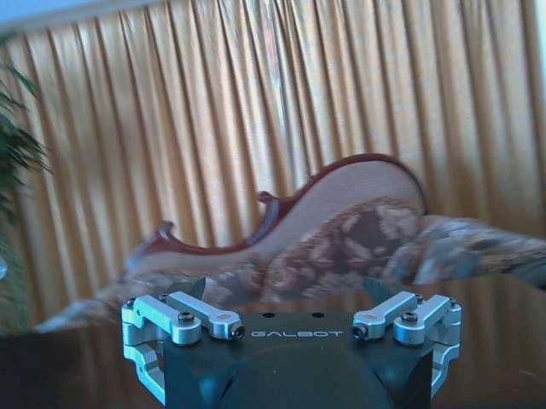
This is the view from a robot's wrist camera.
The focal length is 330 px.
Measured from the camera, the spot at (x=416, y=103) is 7.2ft away.
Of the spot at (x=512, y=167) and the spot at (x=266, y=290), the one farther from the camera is the spot at (x=512, y=167).
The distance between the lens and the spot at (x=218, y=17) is 7.4ft.
